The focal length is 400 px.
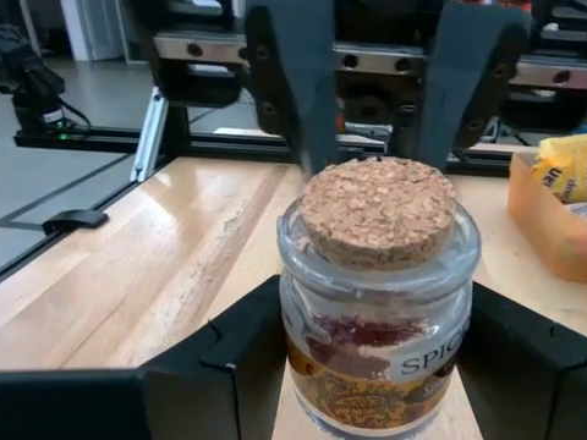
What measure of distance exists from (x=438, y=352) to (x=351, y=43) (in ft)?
0.398

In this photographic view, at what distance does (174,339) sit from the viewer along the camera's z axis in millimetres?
289

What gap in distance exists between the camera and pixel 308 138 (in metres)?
0.125

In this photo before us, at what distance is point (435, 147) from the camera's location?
4.69 inches

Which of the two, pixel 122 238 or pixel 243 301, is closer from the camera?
pixel 243 301

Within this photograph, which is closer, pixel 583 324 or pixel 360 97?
pixel 360 97

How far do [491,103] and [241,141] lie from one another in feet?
1.829

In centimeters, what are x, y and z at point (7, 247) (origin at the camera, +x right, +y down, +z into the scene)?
(-137.3, 13.4, 202.2)

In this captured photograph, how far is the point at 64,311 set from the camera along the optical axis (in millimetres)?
320

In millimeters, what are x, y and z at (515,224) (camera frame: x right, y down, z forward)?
(257, 5, 437)

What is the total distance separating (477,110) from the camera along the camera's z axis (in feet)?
0.471

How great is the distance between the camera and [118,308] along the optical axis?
320 millimetres

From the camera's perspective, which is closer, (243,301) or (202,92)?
(243,301)

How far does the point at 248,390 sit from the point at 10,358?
0.282m

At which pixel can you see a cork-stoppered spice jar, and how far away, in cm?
(377, 306), 6.6 cm

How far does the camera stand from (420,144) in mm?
120

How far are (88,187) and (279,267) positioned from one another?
2670mm

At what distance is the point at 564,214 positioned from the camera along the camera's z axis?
32.3cm
